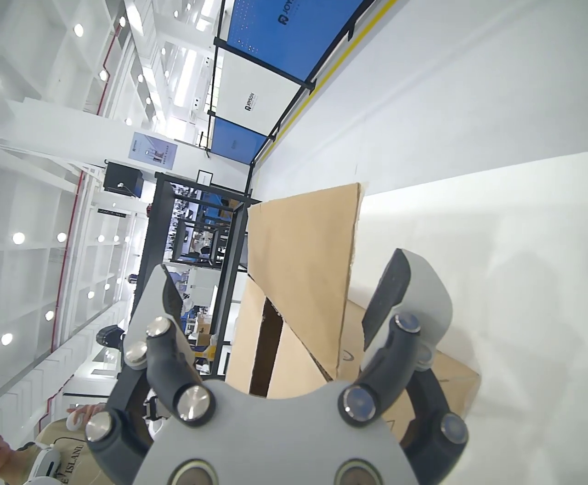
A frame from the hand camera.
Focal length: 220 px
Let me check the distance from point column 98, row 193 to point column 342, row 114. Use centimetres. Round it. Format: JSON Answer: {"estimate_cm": 498}
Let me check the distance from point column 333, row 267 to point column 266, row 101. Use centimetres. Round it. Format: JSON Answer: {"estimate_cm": 328}
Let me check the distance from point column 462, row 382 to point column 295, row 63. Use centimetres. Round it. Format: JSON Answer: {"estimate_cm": 290}
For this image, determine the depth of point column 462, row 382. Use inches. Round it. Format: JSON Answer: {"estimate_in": 7}
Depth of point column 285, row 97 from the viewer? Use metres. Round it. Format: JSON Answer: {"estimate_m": 2.67}
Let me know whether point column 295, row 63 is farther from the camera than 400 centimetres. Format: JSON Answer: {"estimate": false}
